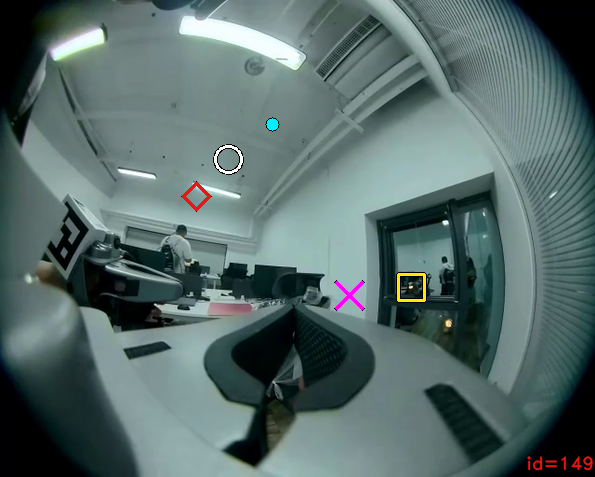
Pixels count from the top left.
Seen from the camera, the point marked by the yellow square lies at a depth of 1.14 m.
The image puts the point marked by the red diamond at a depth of 3.69 m.
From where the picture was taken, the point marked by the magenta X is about 1.36 m away.
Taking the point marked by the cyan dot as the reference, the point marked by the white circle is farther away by 0.79 m.
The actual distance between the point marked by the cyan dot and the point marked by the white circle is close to 1.40 m.
